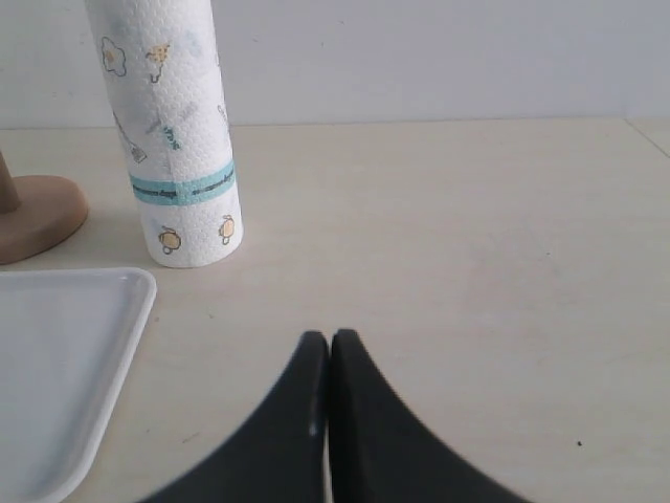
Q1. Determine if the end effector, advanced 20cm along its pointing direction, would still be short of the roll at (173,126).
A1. Yes

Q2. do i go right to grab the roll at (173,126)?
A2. No

